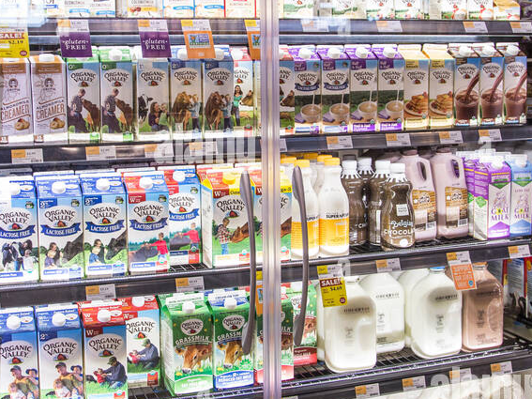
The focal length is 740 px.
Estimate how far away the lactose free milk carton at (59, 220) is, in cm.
209.0
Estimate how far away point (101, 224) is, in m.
2.125
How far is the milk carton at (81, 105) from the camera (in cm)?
209.0
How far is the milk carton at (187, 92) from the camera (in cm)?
218.9
